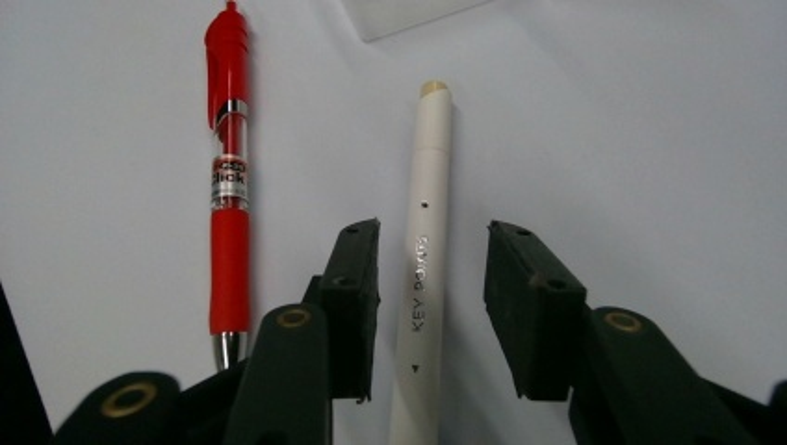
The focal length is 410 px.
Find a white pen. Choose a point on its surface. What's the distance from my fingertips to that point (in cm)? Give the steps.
Where the fingertips would meet: at (424, 245), depth ≈ 11.2 cm
White pen: at (418, 334), depth ≈ 11.1 cm
Forward = object depth − fingertip depth = 11.1 − 11.2 = -0.1 cm
Right of the fingertips ≈ -0.2 cm
Down from the fingertips ≈ 2.4 cm
Distance = √(forward² + right² + down²) = √((-0.1)² + (-0.2)² + 2.4²) = 2.4 cm
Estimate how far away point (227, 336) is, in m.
0.12
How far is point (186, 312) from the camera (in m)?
0.13
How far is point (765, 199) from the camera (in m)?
0.13
